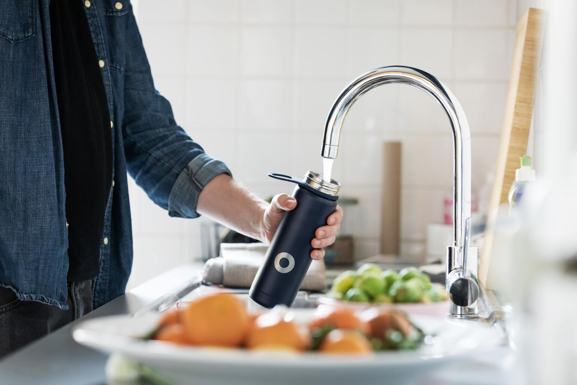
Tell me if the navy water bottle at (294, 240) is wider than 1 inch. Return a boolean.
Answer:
True
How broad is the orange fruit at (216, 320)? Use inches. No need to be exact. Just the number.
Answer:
3
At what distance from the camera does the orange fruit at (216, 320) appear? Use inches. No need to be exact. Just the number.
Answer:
34
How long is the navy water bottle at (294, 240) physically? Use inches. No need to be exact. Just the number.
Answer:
9
